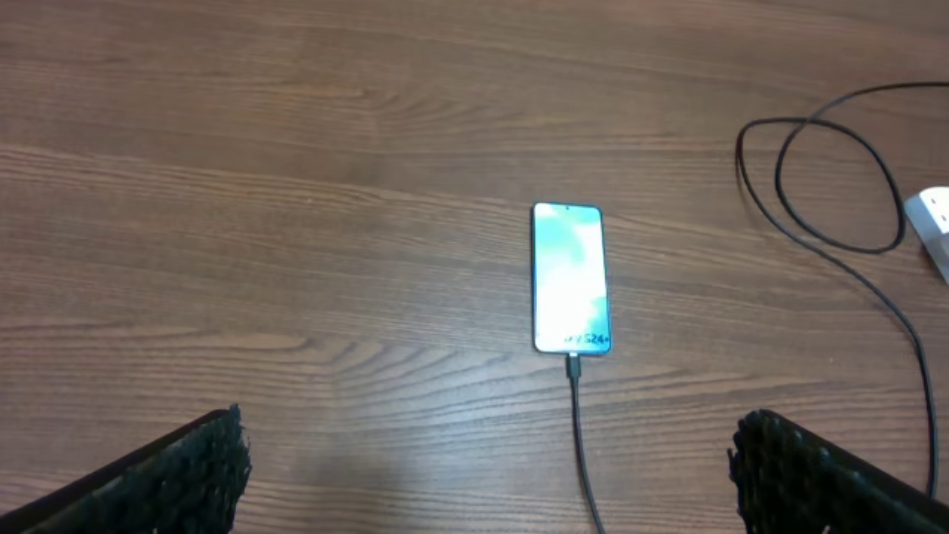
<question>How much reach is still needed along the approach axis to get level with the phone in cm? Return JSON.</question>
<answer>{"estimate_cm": 34.1}</answer>
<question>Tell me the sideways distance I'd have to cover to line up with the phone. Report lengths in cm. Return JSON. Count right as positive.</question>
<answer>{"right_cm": 9.3}</answer>
